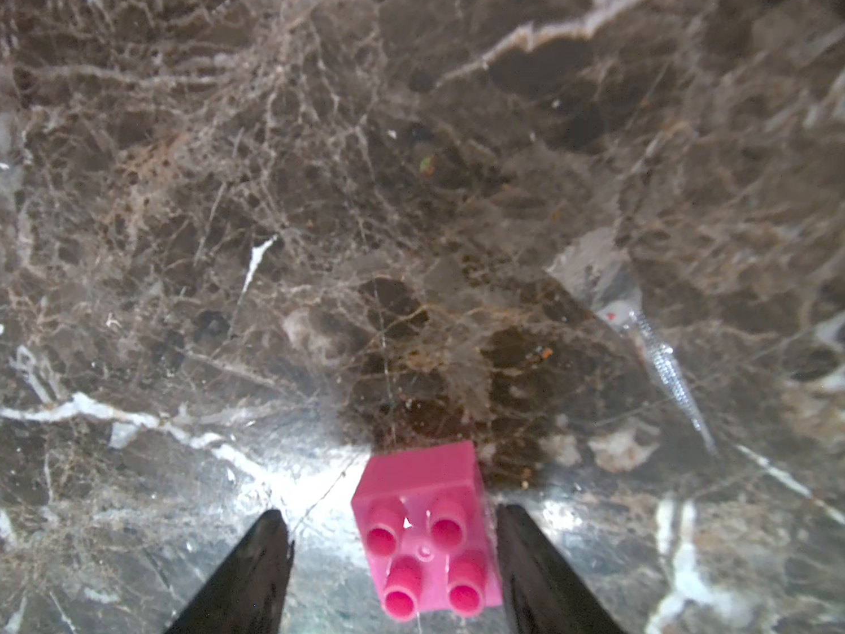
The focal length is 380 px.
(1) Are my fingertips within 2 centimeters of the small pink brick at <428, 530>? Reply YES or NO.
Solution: YES
